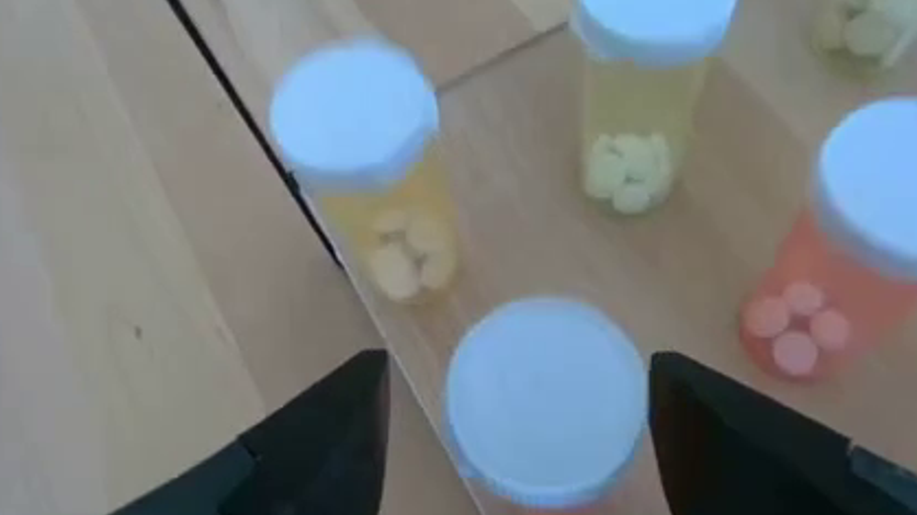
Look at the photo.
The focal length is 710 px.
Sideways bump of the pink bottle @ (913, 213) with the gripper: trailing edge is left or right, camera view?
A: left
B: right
A
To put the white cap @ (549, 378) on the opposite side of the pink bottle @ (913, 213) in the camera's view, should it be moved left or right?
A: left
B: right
B
